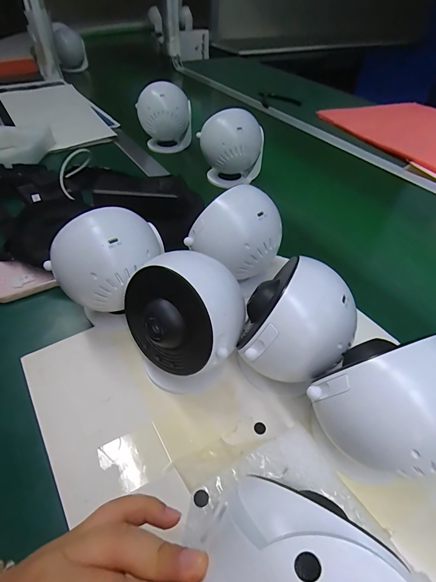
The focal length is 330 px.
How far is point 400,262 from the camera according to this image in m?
1.190

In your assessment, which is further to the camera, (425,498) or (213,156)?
(213,156)

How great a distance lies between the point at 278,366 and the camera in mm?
264

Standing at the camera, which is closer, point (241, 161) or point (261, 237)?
point (261, 237)

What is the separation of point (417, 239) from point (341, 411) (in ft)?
3.668

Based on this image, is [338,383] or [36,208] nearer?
[338,383]

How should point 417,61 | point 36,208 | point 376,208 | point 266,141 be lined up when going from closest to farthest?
point 36,208 < point 266,141 < point 376,208 < point 417,61

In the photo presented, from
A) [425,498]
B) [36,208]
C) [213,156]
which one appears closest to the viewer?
[425,498]

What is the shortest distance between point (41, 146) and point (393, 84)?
1.937 meters

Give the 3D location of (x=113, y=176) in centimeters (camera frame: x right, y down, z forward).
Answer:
(-17.0, -18.7, 54.1)

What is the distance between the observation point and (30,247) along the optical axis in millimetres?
440

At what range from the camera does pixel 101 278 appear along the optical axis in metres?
0.301

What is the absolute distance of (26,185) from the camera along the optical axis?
0.532m

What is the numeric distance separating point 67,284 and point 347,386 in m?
0.266

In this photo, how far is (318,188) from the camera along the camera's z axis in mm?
1212

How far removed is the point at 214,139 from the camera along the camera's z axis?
55.7 cm

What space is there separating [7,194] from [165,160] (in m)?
0.338

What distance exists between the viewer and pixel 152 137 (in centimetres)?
72.0

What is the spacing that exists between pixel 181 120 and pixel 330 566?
2.381 feet

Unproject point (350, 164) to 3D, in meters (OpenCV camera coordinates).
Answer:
(0.452, -0.432, 1.131)

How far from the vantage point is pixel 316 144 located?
108.9 cm

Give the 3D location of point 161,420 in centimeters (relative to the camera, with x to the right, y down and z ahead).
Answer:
(-5.1, 11.6, 29.8)

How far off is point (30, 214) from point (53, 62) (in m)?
0.922
